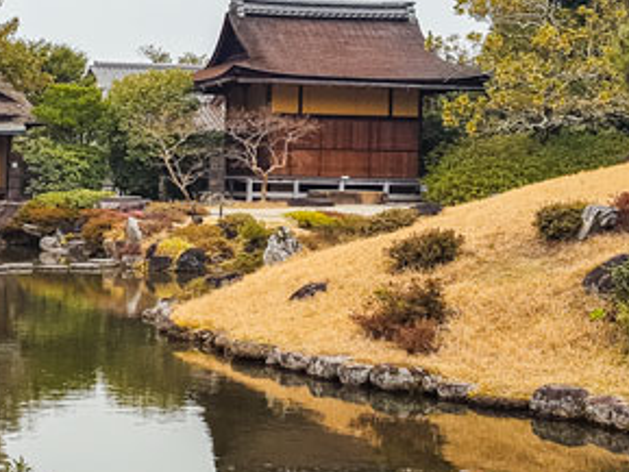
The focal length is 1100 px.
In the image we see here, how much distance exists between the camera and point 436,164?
39.9 meters

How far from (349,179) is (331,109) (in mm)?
2599

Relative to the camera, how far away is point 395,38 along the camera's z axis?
42.3m

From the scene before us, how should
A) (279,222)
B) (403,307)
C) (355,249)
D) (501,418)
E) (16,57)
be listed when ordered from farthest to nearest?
(16,57) > (279,222) > (355,249) > (403,307) > (501,418)

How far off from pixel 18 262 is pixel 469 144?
1644 centimetres

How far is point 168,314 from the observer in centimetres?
1917

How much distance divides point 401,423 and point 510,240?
246 inches

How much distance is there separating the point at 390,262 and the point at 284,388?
4.66 m

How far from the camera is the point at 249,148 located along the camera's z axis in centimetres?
3777

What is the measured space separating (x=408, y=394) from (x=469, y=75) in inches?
1058

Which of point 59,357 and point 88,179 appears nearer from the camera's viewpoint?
point 59,357

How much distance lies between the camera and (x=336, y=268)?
1879 centimetres

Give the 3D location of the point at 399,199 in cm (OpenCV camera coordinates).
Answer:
(293, -133, 3968)

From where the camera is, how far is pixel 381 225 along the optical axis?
2324cm

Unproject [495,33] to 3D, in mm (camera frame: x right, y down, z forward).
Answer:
(5522, -6279, 34883)

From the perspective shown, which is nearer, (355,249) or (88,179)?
(355,249)

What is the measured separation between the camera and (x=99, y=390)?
13.8 m

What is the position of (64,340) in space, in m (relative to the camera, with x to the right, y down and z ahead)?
(-3.99, 1.68, 17.40)

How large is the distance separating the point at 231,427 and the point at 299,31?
30.7 metres

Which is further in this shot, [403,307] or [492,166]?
[492,166]

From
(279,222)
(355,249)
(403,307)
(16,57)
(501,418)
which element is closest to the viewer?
(501,418)

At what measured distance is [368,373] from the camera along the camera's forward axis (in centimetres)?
1456

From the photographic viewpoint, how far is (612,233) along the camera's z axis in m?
17.4
